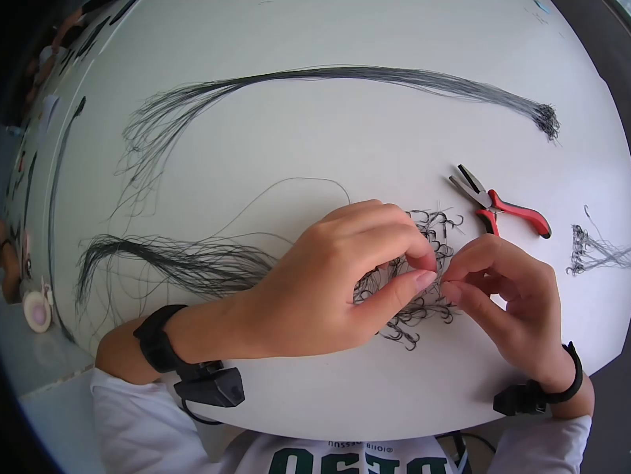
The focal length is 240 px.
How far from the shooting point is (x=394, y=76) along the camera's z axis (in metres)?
0.179

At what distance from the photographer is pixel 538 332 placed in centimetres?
8.7

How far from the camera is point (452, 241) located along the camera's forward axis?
172 mm

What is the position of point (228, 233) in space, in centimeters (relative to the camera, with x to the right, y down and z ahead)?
(-7.3, -0.3, 19.5)

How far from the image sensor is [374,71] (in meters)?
0.180

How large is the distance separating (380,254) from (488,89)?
22.2cm

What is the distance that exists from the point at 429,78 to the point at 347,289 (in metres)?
0.207

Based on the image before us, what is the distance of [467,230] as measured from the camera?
0.172 metres

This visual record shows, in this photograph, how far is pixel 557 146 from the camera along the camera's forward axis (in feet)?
0.517

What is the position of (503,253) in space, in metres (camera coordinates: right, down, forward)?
(0.105, 0.010, 0.106)

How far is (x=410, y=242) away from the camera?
4.81 inches

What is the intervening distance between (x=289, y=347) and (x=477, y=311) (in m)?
0.111

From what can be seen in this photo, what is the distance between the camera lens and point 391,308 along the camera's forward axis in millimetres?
121

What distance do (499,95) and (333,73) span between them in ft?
0.578

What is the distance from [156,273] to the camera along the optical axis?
0.200 meters

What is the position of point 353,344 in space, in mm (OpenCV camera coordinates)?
(19, 57, 120)
